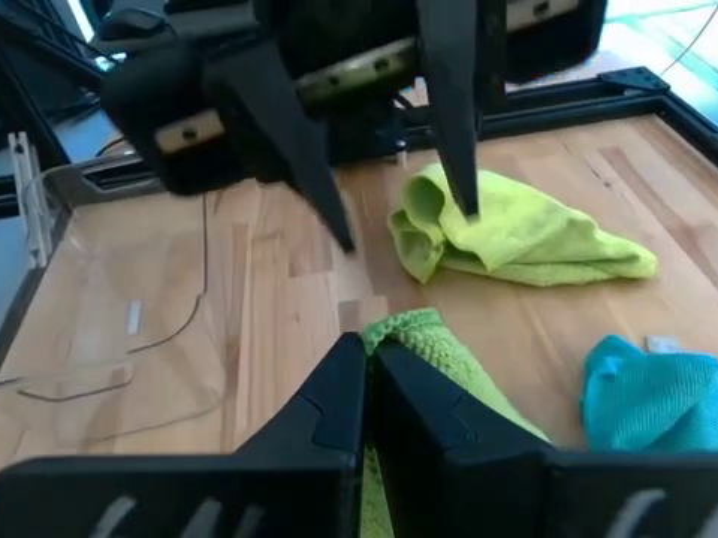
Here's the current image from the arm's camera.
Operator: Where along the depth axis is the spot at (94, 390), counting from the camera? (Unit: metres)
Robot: 0.30 m
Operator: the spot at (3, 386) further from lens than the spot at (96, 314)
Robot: no
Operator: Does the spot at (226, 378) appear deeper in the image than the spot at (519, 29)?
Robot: yes
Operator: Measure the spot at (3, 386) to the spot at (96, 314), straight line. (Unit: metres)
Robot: 0.17 m
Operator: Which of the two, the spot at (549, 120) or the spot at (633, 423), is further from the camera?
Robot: the spot at (549, 120)
